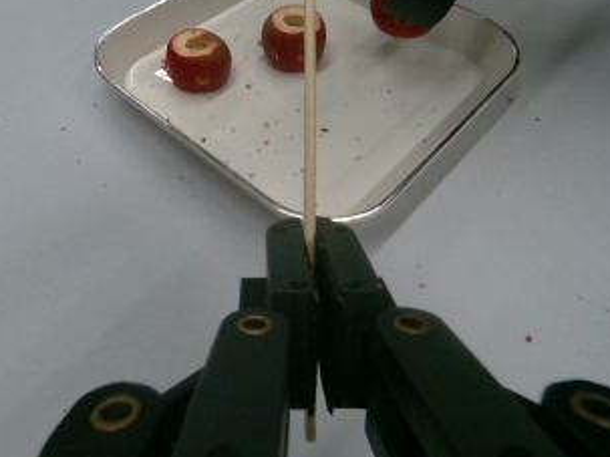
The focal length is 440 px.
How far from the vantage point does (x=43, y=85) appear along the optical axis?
0.643 ft

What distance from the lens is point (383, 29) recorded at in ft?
0.650

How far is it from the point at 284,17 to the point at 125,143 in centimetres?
9.2

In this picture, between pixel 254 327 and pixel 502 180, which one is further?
pixel 502 180

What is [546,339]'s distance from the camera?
150 mm

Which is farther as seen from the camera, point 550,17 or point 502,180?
point 550,17

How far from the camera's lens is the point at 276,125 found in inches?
7.42

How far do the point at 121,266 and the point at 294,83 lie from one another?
0.115 metres

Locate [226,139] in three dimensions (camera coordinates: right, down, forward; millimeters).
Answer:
(-33, -37, 182)

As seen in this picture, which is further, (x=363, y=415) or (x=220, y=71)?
(x=220, y=71)

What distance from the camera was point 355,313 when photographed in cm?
7.4

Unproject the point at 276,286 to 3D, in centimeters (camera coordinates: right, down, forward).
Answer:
(-0.5, 1.0, 7.7)

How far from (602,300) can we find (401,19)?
13.0cm

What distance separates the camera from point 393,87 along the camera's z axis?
208 mm

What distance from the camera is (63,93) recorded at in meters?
0.194

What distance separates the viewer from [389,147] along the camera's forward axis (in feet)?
0.614

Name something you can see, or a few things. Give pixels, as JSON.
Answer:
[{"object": "thin wooden skewer", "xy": [311, 117]}, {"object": "square metal tray", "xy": [236, 186]}]

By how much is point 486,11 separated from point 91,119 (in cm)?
22.0
